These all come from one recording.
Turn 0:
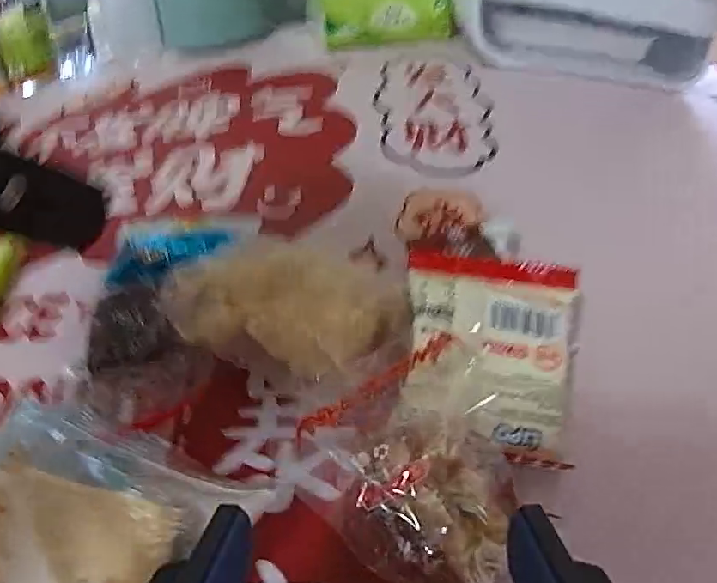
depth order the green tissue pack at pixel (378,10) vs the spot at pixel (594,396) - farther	The green tissue pack at pixel (378,10)
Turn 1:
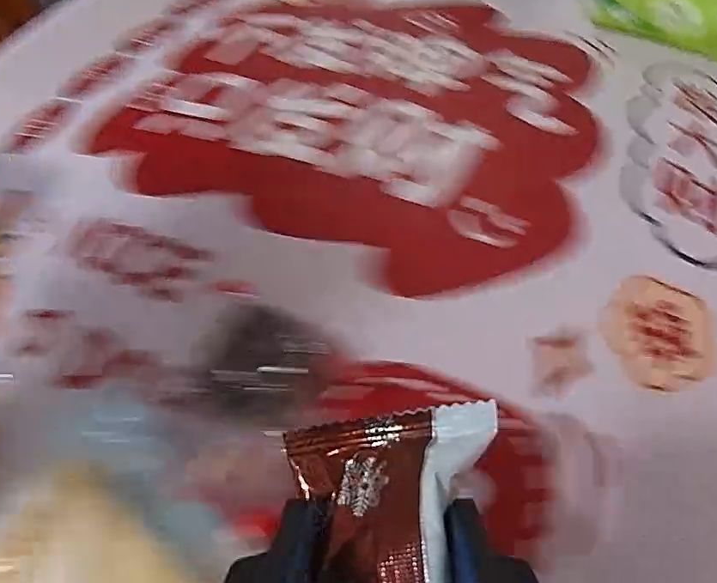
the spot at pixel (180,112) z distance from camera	31 cm
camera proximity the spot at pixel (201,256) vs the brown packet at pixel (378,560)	The brown packet at pixel (378,560)
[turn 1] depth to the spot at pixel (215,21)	40 cm
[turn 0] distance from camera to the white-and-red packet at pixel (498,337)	18 cm
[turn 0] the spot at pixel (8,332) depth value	24 cm
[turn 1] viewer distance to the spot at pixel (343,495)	11 cm
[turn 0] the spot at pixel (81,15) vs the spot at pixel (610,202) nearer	The spot at pixel (610,202)
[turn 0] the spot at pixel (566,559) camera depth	8 cm
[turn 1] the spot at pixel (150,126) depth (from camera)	31 cm
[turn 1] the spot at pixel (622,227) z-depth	23 cm
